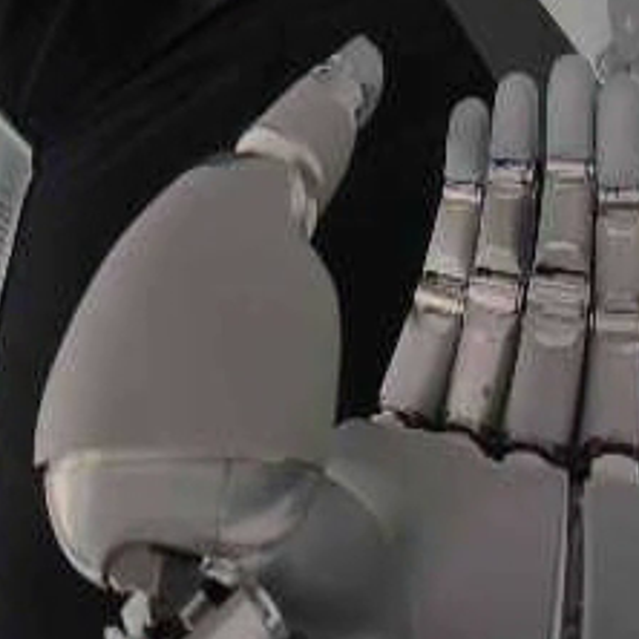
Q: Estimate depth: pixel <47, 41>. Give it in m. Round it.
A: 1.16 m
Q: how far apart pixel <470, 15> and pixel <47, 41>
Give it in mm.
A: 1566 mm
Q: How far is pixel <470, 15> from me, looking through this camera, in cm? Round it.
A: 39 cm
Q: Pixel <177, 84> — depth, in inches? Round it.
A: 45 in
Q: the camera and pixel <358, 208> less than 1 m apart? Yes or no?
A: yes
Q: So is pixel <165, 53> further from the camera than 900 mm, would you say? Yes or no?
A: yes
